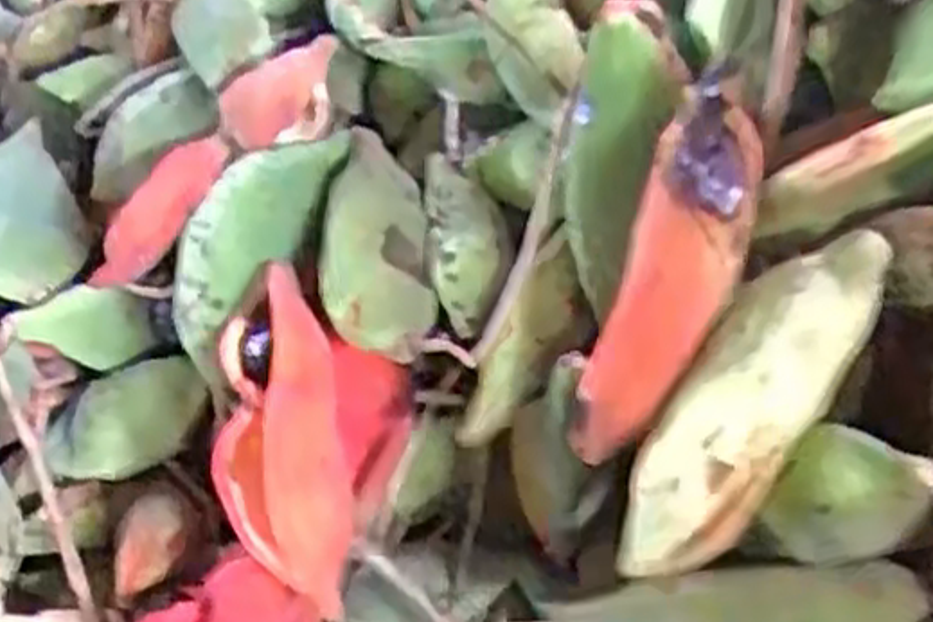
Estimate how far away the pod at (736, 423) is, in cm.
33.3
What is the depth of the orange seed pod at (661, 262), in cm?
34.3
